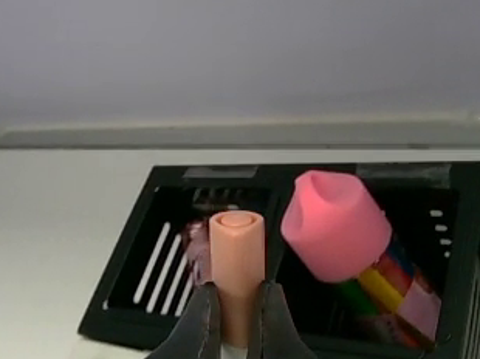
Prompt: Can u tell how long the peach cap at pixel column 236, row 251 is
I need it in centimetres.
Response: roughly 3.2 centimetres

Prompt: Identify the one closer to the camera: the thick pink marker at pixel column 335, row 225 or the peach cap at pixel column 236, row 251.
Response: the peach cap

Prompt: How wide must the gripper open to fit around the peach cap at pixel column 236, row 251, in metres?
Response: roughly 0.012 metres

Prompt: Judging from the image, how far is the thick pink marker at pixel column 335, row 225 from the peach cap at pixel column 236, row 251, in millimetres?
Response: roughly 124 millimetres

